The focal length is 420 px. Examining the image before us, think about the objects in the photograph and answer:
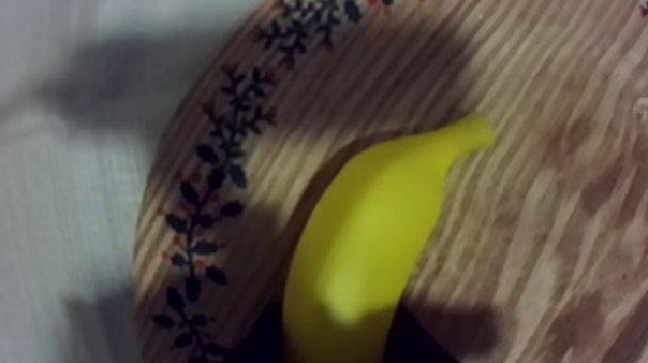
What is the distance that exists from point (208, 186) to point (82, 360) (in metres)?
0.117

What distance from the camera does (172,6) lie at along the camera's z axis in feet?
0.508

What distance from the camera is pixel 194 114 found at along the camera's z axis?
0.158 meters

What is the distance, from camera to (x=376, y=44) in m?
0.156

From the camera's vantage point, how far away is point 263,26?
15.5 centimetres

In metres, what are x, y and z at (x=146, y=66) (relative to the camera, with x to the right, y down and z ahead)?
(-0.074, -0.048, 0.156)

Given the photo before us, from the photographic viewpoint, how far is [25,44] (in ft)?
0.510

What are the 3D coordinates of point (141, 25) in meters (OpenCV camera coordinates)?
(-0.078, -0.066, 0.155)

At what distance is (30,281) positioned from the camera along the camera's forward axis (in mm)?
166

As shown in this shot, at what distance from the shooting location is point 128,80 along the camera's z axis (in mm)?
157

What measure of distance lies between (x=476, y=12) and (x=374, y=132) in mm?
70

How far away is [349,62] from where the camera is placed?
0.514ft

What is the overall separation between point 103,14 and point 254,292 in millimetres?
139

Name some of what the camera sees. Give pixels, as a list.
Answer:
- banana [377,246]

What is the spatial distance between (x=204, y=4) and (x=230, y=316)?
130 millimetres
